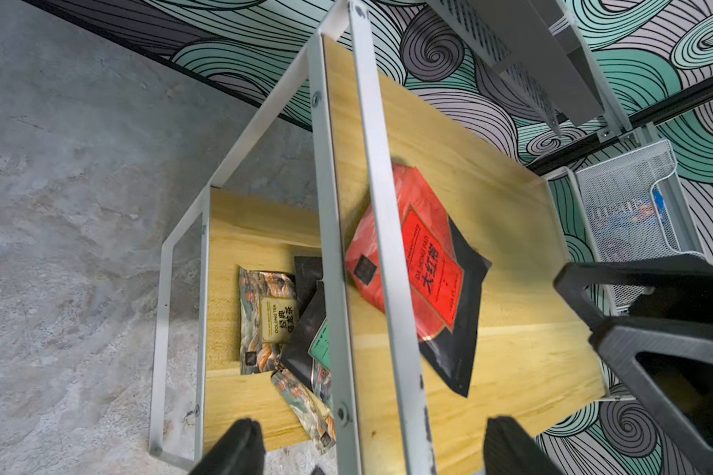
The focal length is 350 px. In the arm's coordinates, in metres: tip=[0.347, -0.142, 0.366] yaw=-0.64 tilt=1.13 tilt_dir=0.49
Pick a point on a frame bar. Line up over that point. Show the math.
Frame bar: at (386, 271)
Going straight down, the gripper lands at: (124, 433)
Gap right in the image ≈ 0.005 m
Gap up in the image ≈ 0.046 m
Image right, in the arm's axes = (cos(yaw), sin(yaw)) = (cos(-0.64), sin(-0.64)) = (0.802, -0.597)
Image up, in the arm's axes = (-sin(yaw), cos(yaw)) = (0.597, 0.802)
Move = gap right × image right + gap up × image up = 0.005 × (0.802, -0.597) + 0.046 × (0.597, 0.802) = (0.031, 0.034) m
Goal = tip + move = (0.347, -0.142) + (0.031, 0.034) = (0.378, -0.108) m
Distance to move = √(0.031² + 0.034²) = 0.046 m
Lined up to begin with (within 0.02 m)? 0.046 ≥ 0.02, so no
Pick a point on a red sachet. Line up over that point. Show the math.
Red sachet: at (426, 277)
Going straight down, the gripper lands at: (124, 433)
Gap right in the image ≈ 0.049 m
Gap up in the image ≈ 0.061 m
Image right, in the arm's axes = (cos(yaw), sin(yaw)) = (cos(-0.64), sin(-0.64)) = (0.802, -0.597)
Image up, in the arm's axes = (-sin(yaw), cos(yaw)) = (0.597, 0.802)
Move = gap right × image right + gap up × image up = 0.049 × (0.802, -0.597) + 0.061 × (0.597, 0.802) = (0.076, 0.020) m
Goal = tip + move = (0.347, -0.142) + (0.076, 0.020) = (0.423, -0.122) m
Distance to move = √(0.076² + 0.020²) = 0.079 m
Lined up to begin with (within 0.02 m)? 0.079 ≥ 0.02, so no
